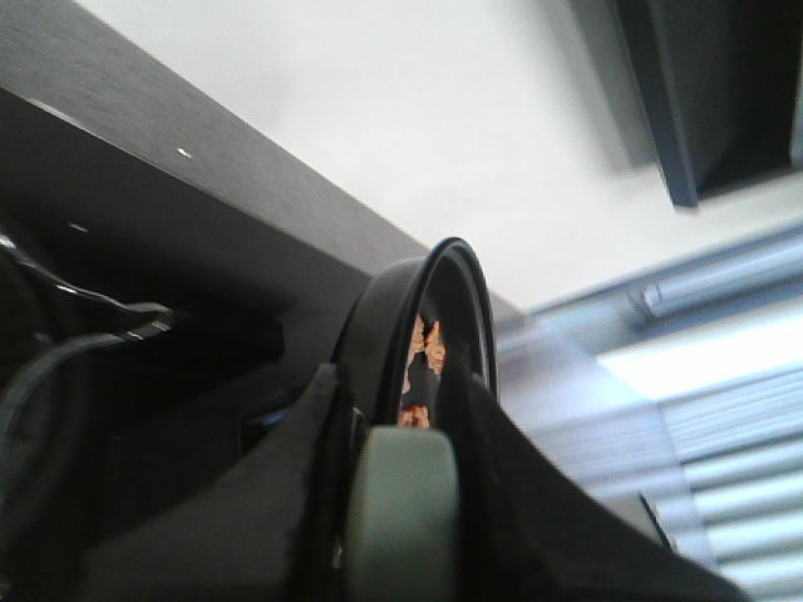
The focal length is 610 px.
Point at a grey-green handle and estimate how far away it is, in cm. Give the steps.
Location: (400, 514)
Opposite edges: (346, 512), (457, 516)
Size in pixels = √((457 − 346)² + (516 − 512)²) = 111 px
Physical size ≈ 1.5 cm
Depth = focal length × physical size / size in pixels = 610 × 1.5 / 111 = 8.2 cm
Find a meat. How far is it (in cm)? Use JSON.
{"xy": [434, 345], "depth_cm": 23.0}
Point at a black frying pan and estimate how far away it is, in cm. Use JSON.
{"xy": [377, 314], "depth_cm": 15.8}
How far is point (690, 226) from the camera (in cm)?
91.9
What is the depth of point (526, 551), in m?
0.065
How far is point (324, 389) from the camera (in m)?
0.114
